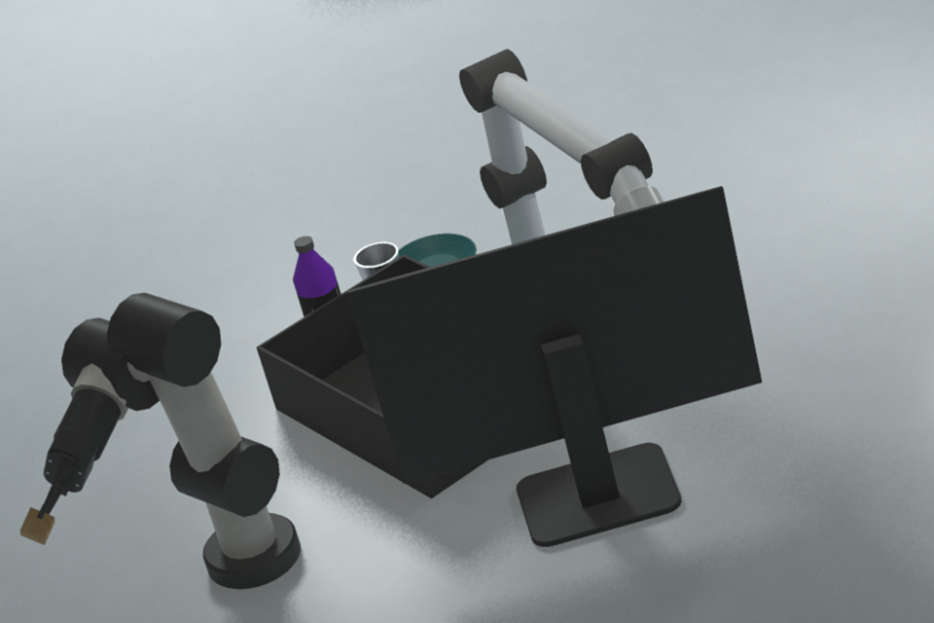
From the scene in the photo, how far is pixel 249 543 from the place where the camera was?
152.64 inches

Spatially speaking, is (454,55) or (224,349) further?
(454,55)

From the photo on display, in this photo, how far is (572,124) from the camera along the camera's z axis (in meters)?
4.071

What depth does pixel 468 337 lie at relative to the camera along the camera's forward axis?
3709 mm

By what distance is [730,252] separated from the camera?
145.94 inches

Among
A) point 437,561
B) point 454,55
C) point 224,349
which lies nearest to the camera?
point 437,561

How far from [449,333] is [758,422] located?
0.529 meters

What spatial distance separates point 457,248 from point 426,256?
2.17 inches

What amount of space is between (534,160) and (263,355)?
532 mm

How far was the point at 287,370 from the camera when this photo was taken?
414.6 centimetres

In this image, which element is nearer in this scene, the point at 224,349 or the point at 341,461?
the point at 341,461

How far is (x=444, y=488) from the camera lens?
3.980 metres

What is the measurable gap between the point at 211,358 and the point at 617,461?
2.058 ft

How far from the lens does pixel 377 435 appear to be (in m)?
4.005

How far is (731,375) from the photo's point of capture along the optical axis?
12.500 feet

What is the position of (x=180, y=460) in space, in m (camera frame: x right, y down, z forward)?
(-0.405, 0.211, 3.840)

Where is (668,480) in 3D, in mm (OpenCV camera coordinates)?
(287, 240, 3864)

